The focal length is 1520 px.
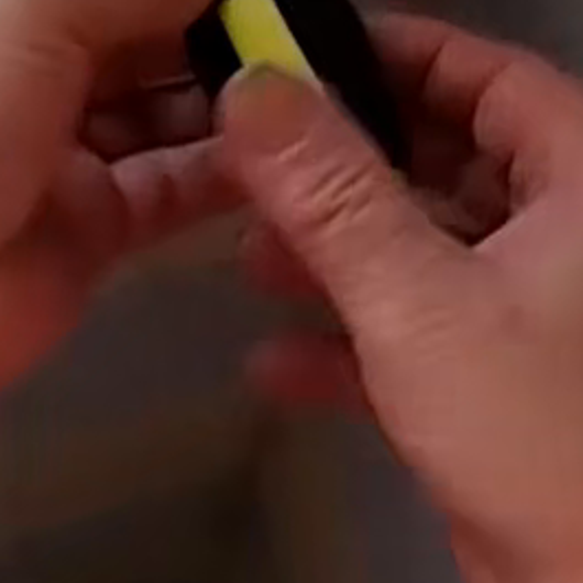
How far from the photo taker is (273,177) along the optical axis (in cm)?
24.3

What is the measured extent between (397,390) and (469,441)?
14mm

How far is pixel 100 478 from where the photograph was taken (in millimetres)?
1093

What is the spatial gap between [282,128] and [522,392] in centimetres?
5.5

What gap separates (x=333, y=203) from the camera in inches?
9.56

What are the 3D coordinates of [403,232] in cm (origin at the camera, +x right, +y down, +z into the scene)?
(1.8, -0.9, 24.3)

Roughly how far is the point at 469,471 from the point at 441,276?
31 mm

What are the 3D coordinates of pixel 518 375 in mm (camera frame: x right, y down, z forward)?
(35, 13, 238)

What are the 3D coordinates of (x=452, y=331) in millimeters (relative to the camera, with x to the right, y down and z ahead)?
(25, 6, 240)

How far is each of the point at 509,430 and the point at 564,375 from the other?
0.040 ft

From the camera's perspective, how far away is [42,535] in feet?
3.514

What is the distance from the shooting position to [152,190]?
30.3 centimetres

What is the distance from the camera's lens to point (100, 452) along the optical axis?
109.1 centimetres

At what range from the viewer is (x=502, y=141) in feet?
0.931

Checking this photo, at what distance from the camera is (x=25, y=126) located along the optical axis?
24.1 centimetres

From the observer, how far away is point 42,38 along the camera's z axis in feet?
0.784
